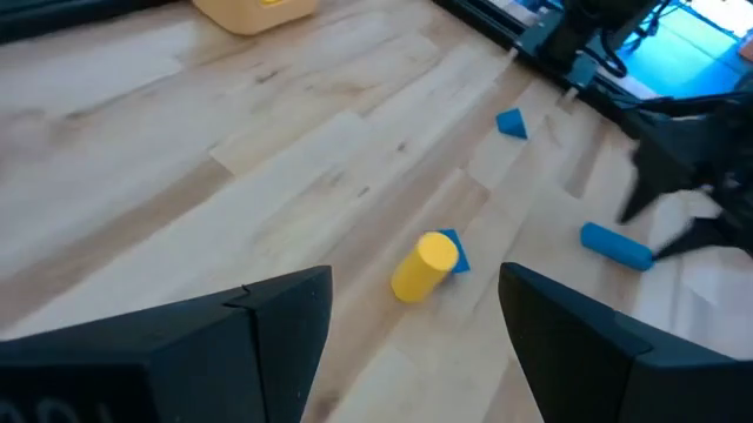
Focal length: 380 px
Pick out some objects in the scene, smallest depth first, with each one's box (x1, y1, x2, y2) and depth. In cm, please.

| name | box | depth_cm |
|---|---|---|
| yellow cylinder | [391, 231, 459, 302] | 26.1 |
| blue triangular block | [438, 228, 469, 274] | 31.6 |
| blue triangular block | [497, 108, 527, 140] | 46.9 |

